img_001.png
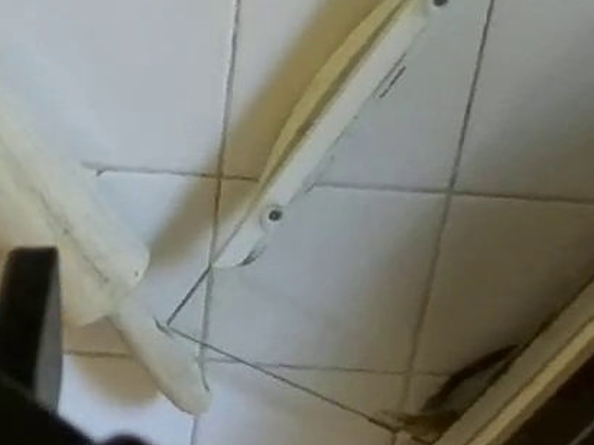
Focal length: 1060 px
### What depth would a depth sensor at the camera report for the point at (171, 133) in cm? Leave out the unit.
50

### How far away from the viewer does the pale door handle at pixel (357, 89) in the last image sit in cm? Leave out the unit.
46

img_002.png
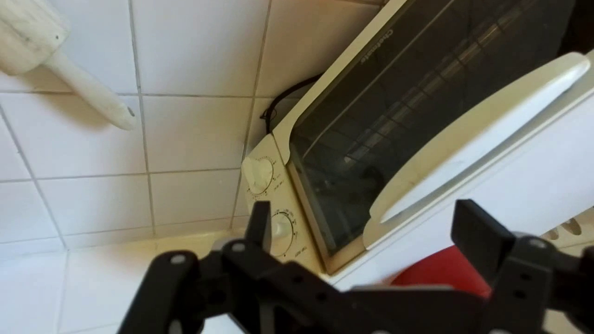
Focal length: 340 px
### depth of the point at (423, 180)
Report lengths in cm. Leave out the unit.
22

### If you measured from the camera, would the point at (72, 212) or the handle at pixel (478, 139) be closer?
handle at pixel (478, 139)

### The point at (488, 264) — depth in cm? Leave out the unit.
13

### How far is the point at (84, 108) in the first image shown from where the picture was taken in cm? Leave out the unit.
49

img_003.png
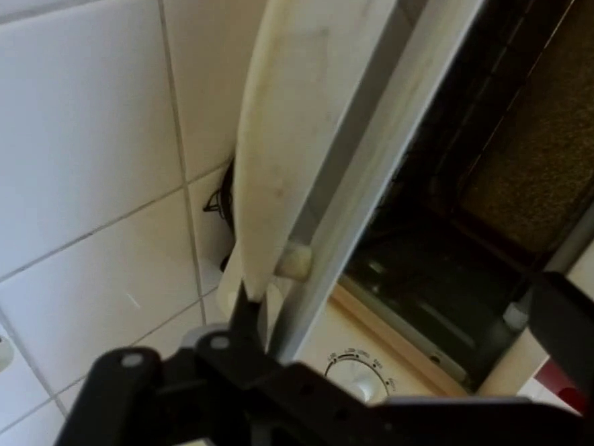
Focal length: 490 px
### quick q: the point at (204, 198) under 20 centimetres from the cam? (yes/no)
no

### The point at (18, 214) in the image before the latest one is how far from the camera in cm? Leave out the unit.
40

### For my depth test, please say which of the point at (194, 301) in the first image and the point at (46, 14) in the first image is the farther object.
point at (194, 301) in the first image

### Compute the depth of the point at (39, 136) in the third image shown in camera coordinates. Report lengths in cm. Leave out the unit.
21

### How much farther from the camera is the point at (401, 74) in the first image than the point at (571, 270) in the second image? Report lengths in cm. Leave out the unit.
39

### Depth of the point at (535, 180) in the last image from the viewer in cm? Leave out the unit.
44

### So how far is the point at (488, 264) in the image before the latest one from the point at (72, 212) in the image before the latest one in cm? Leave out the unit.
47

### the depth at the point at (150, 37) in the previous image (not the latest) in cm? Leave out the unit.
29

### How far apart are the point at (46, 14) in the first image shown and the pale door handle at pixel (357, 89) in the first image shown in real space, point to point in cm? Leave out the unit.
14

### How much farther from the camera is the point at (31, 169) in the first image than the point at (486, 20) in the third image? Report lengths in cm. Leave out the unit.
10

